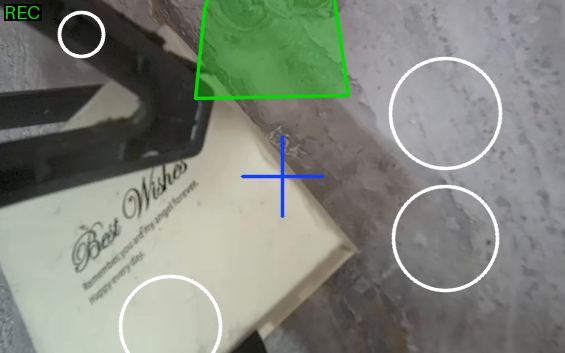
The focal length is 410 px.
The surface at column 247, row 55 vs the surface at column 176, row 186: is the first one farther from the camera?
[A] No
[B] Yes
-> [B]
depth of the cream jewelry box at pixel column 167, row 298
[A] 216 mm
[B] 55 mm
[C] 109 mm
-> [C]
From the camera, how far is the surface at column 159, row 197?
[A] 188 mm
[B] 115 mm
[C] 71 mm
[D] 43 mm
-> [B]
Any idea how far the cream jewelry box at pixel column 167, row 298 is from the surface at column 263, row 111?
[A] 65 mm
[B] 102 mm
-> [A]
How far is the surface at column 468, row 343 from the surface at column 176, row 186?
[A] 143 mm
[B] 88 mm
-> [B]
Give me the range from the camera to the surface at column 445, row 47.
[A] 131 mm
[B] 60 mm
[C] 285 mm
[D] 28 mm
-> [A]
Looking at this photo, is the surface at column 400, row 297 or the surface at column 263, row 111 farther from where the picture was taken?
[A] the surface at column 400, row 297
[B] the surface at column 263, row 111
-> [B]
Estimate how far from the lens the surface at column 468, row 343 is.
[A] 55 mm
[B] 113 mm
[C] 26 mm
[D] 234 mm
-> [B]
